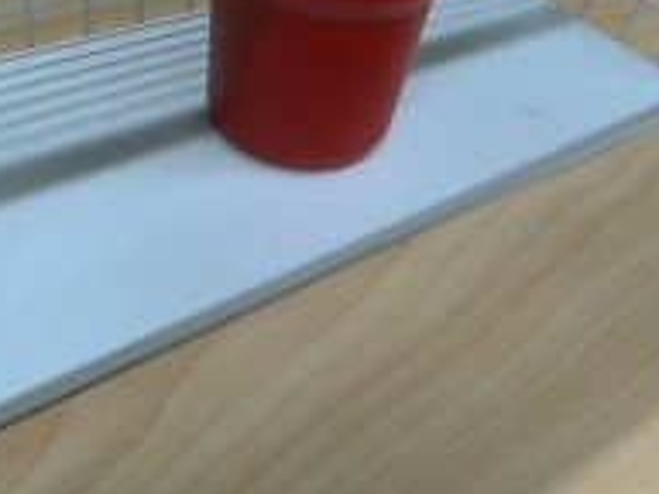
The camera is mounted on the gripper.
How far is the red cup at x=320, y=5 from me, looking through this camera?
22.2 cm
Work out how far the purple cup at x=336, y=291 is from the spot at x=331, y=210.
no purple cup in this image
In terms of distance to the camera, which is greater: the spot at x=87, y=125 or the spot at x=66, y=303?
the spot at x=87, y=125
